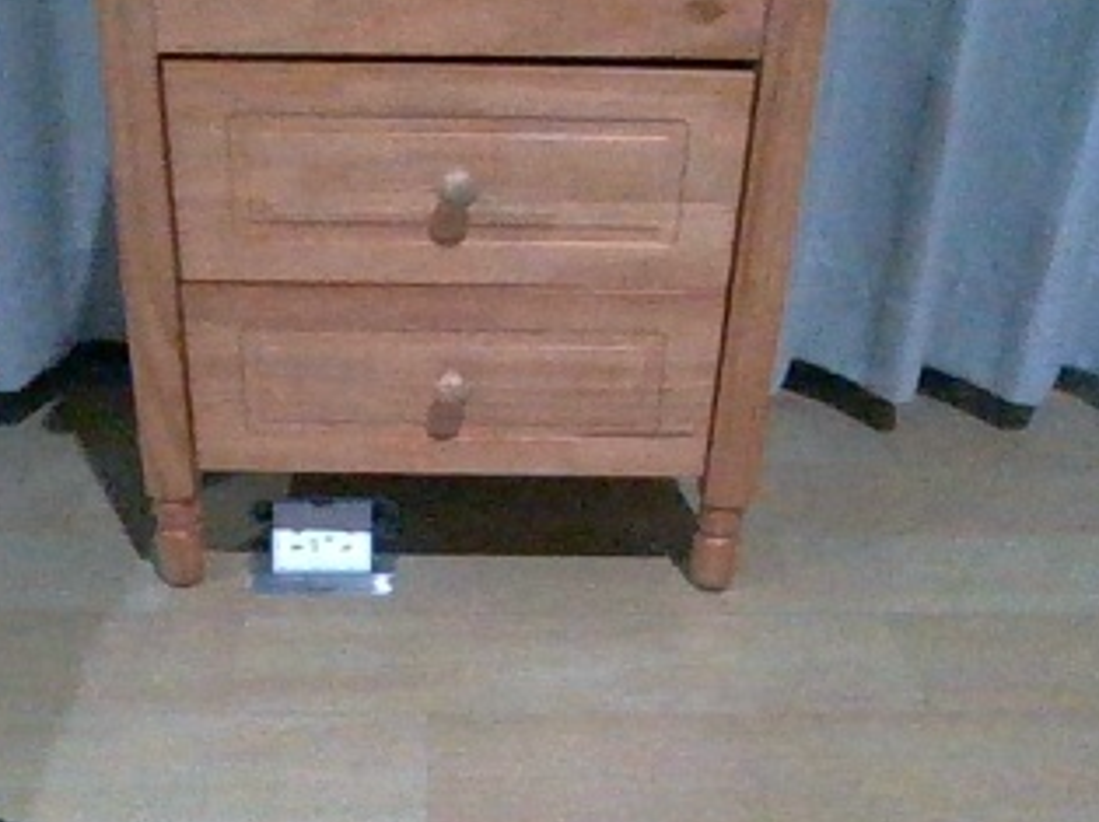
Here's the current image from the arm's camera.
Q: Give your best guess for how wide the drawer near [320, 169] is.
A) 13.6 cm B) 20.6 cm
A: A) 13.6 cm
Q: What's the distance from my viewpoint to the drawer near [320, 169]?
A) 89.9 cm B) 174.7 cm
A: A) 89.9 cm
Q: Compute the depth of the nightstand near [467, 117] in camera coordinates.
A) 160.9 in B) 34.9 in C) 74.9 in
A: B) 34.9 in
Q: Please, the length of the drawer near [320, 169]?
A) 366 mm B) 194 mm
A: A) 366 mm
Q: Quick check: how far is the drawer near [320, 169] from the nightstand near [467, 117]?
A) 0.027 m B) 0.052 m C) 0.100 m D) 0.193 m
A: C) 0.100 m
